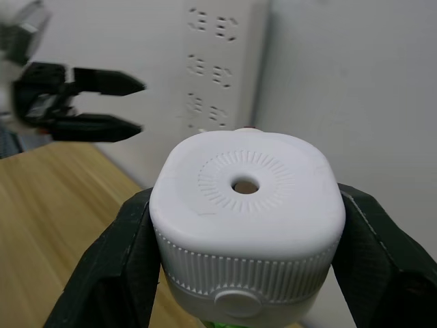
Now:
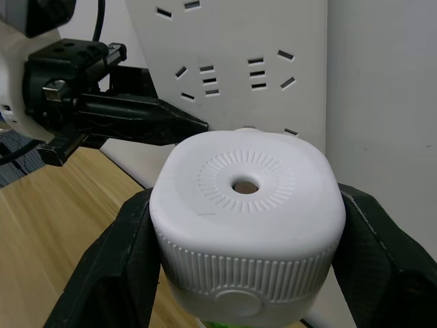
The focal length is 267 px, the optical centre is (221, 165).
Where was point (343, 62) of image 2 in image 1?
[295, 68]
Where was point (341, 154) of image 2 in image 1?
[292, 131]
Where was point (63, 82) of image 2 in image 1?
moved
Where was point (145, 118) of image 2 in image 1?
moved
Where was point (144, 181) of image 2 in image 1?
[130, 169]
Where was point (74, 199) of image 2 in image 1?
[62, 179]
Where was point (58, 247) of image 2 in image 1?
[44, 217]
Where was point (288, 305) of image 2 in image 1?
on the gripper
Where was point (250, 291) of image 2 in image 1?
on the gripper
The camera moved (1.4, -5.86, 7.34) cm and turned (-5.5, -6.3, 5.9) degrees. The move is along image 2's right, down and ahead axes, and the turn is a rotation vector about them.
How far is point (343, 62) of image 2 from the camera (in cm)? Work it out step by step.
Same point in image 1: (295, 68)
Lens distortion: small
With the camera's turn undone = (295, 68) rotated by (5.5, 6.3, -5.9) degrees = (319, 24)
Shift in y = 24 - 62 = -38 px
Pixels from centre = 24 - 165 = -141 px
Depth = (focal length · move down - pixels from centre · move ahead) / shift = (267 · (-5.86) - (-141) · 7.34) / (-38) = (-1564.62 - (-1034.94)) / (-38) = -529.68 / (-38) = 13.9 cm
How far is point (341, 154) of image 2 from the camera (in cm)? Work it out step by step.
Same point in image 1: (292, 131)
Lens distortion: small
With the camera's turn undone = (292, 131) rotated by (5.5, 6.3, -5.9) degrees = (321, 94)
Shift in y = 94 - 154 = -60 px
Pixels from centre = 94 - 165 = -71 px
Depth = (focal length · move down - pixels from centre · move ahead) / shift = (267 · (-5.86) - (-71) · 7.34) / (-60) = (-1564.62 - (-521.14)) / (-60) = -1043.48 / (-60) = 17.4 cm
